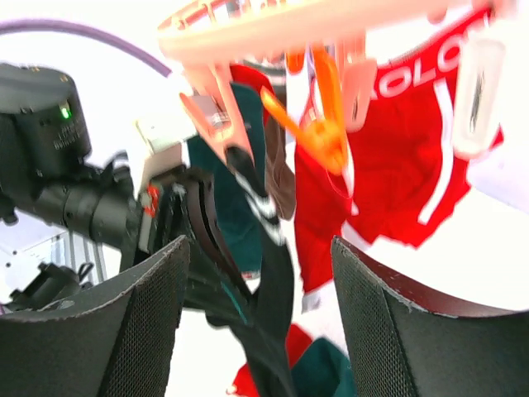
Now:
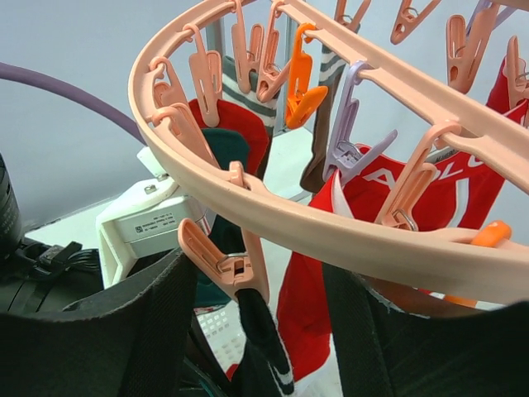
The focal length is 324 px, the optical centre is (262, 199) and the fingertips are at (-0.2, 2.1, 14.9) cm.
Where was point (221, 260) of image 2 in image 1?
[211, 124]
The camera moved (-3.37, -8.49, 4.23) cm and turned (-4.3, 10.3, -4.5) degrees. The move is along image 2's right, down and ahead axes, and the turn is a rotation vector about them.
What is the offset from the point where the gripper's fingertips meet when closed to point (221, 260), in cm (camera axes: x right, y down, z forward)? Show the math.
In image 1: (211, 124)
Lens distortion: small
Corrected for the turn = (211, 124) rotated by (4.3, -10.3, 4.5) degrees = (155, 87)
Parallax in y = 87 − 260 = -173 px
Pixels from centre = 87 − 199 = -112 px
Depth = (focal length × move down − pixels from centre × move ahead) / parallax = (324 × (-8.49) − (-112) × 4.23) / (-173) = (-2750.76 − (-473.76)) / (-173) = -2277 / (-173) = 13.2 cm
Right of the camera = (x − centre x) × depth / focal length = (221 − 262) × 13.2 / 324 = -1.7 cm
Down from the camera = (y − centre y) × depth / focal length = (260 − 199) × 13.2 / 324 = 2.5 cm
Offset = (right, down, depth) − fingertips = (-1.7, 2.5, 13.2) − (-0.2, 2.1, 14.9) = (-1.5, 0.4, -1.7) cm
Would closing now pinch that exact spot? maybe
